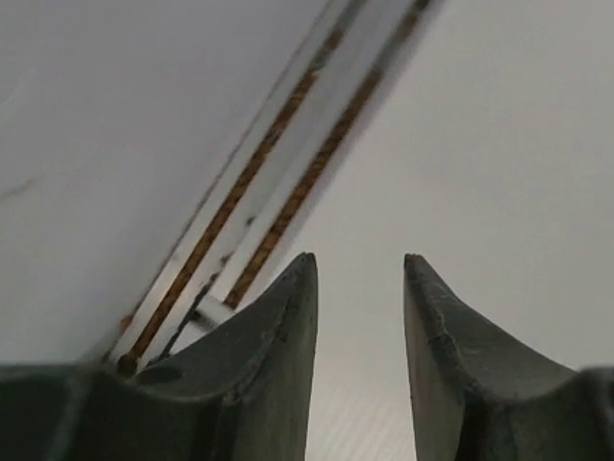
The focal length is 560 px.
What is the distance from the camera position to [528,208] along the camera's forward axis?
27.1cm

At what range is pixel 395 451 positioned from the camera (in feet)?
0.947

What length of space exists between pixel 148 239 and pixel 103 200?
6.7 centimetres

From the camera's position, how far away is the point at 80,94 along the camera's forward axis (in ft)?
0.669

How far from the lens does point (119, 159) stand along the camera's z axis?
25.1 centimetres

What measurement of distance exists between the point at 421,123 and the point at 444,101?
0.016 m

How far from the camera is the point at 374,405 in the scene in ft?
0.952

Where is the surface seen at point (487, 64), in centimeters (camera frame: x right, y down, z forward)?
(9.2, -8.4, 27.3)

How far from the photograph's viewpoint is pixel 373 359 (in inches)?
11.40

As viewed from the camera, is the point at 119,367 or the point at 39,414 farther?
the point at 119,367

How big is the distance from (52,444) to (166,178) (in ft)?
0.899

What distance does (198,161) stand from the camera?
12.52 inches

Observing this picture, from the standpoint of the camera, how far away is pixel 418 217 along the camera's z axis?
0.283 meters

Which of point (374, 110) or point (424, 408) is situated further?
point (374, 110)

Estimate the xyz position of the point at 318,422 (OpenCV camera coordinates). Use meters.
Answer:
(0.007, 0.099, 0.296)

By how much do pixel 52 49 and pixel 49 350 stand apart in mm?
183

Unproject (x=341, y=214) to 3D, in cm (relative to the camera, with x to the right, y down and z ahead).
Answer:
(1.8, -0.8, 29.1)

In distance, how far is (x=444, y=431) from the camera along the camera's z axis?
7.2 centimetres

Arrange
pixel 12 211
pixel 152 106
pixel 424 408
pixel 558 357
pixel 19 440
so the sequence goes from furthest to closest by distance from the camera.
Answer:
pixel 558 357 → pixel 152 106 → pixel 12 211 → pixel 424 408 → pixel 19 440

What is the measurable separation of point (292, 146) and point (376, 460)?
7.11 inches

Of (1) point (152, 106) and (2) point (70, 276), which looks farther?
(2) point (70, 276)

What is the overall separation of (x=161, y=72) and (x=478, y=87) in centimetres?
15.2

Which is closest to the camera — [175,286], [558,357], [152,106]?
[152,106]
